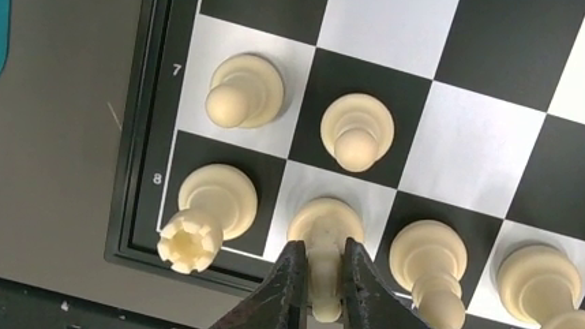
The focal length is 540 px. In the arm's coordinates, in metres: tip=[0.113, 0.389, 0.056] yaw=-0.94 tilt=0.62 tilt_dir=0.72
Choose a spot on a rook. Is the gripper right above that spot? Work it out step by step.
Rook: at (199, 224)
Going straight down, the gripper lands at: (328, 253)
Gap right in the image ≈ -0.032 m
Gap up in the image ≈ 0.012 m
Image right, in the arm's axes = (cos(yaw), sin(yaw)) = (cos(-0.94), sin(-0.94)) = (0.590, -0.808)
Image up, in the arm's axes = (-sin(yaw), cos(yaw)) = (0.808, 0.590)
Move = gap right × image right + gap up × image up = -0.032 × (0.590, -0.808) + 0.012 × (0.808, 0.590) = (-0.009, 0.033) m
Goal = tip + move = (0.113, 0.389) + (-0.009, 0.033) = (0.104, 0.422) m
Length of the move = √((-0.009)² + 0.033²) = 0.034 m
Lined up (within 0.02 m)? 0.034 ≥ 0.02, so no
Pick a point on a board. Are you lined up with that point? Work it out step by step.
Board: at (479, 25)
Going straight down, the gripper lands at: (328, 253)
Gap right in the image ≈ 0.040 m
Gap up in the image ≈ 0.062 m
Image right, in the arm's axes = (cos(yaw), sin(yaw)) = (cos(-0.94), sin(-0.94)) = (0.590, -0.808)
Image up, in the arm's axes = (-sin(yaw), cos(yaw)) = (0.808, 0.590)
Move = gap right × image right + gap up × image up = 0.040 × (0.590, -0.808) + 0.062 × (0.808, 0.590) = (0.074, 0.004) m
Goal = tip + move = (0.113, 0.389) + (0.074, 0.004) = (0.187, 0.393) m
Length of the move = √(0.074² + 0.004²) = 0.074 m
Lined up (within 0.02 m)? 0.074 ≥ 0.02, so no
